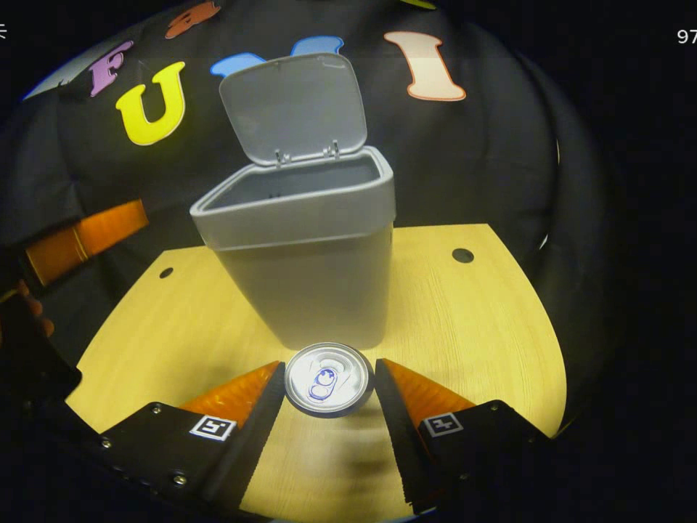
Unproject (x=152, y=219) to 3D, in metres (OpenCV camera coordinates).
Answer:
(-0.695, -0.179, 0.601)

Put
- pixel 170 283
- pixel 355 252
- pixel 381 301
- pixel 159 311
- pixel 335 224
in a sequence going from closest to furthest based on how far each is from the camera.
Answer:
pixel 335 224, pixel 355 252, pixel 381 301, pixel 159 311, pixel 170 283

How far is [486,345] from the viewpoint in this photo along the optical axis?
1.002ft

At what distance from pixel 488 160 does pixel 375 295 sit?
0.572 m

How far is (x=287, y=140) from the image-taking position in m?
0.284

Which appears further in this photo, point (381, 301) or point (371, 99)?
point (371, 99)

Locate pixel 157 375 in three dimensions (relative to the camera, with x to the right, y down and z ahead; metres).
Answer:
(-0.362, 0.248, 0.278)

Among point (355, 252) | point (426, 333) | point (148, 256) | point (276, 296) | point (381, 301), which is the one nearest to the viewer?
point (355, 252)

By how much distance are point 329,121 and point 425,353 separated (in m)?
0.404

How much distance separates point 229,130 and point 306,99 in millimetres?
367

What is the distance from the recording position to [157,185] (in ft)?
1.707

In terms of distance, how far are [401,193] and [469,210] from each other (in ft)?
0.713

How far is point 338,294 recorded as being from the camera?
0.779 feet

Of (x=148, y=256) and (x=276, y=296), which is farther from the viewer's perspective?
(x=148, y=256)

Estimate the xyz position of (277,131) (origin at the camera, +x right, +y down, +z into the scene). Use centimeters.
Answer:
(-9.6, -20.9, 27.1)

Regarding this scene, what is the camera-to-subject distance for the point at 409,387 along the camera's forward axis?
0.101 meters

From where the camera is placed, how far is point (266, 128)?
10.42 inches

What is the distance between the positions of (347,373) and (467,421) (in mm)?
78

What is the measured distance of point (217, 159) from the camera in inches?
20.07

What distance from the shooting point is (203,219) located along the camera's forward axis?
0.549 feet

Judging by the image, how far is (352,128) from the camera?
27.6cm

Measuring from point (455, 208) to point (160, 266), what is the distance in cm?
95.5
